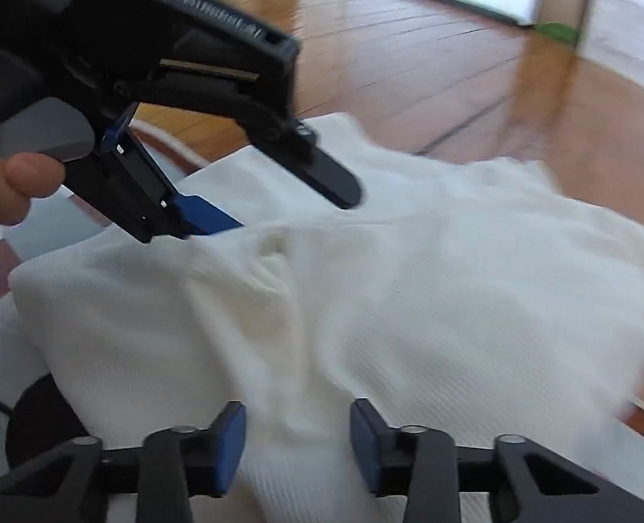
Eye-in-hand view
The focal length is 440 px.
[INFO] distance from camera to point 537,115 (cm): 50.6
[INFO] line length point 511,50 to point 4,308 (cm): 89.2
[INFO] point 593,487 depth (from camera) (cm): 6.4
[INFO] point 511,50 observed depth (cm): 75.6
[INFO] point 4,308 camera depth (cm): 23.7
